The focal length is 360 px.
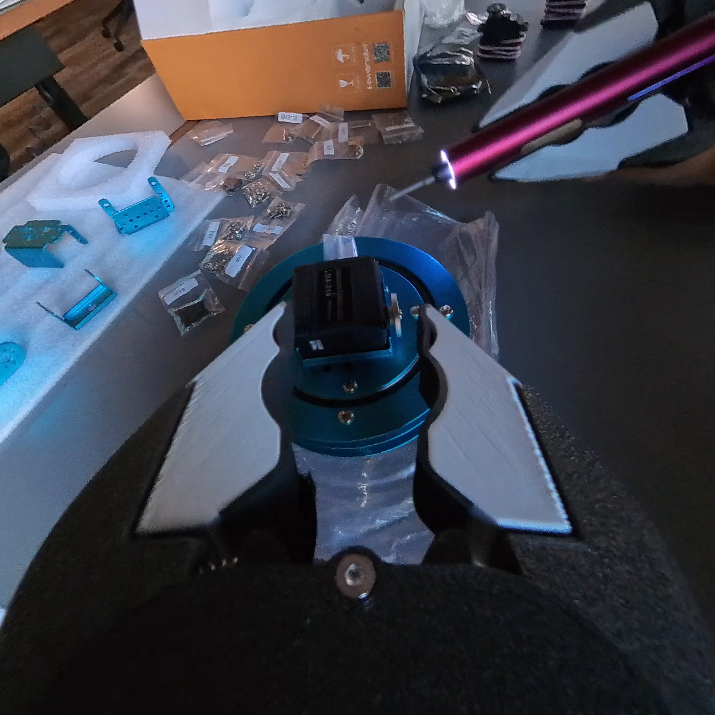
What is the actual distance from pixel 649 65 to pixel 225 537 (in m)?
0.26

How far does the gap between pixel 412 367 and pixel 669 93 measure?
0.686 feet

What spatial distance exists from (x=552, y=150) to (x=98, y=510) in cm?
23.1

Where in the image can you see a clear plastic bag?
[457,232]

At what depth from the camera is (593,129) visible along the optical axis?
180 mm

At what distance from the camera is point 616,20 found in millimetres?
172

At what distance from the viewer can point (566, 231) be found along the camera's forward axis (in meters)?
0.28

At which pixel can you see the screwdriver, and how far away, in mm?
(607, 87), 167 mm

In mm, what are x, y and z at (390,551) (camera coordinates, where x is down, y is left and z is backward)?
(103, -18, -199)

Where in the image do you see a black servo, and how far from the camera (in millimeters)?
(336, 306), 153 millimeters

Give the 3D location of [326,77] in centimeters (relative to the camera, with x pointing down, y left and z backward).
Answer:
(-30.5, 3.3, -37.9)

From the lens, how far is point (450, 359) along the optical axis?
10.2cm

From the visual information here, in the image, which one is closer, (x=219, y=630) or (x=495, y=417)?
(x=219, y=630)

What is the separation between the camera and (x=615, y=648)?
0.05 m

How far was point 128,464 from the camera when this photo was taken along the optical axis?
7.3 cm

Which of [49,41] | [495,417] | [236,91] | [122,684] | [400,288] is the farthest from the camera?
[49,41]

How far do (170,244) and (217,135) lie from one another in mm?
175

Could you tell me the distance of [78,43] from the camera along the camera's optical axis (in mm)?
2844

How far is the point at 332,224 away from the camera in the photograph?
0.32 metres

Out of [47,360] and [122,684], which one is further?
[47,360]

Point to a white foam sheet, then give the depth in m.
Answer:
(46, 344), 0.299 m
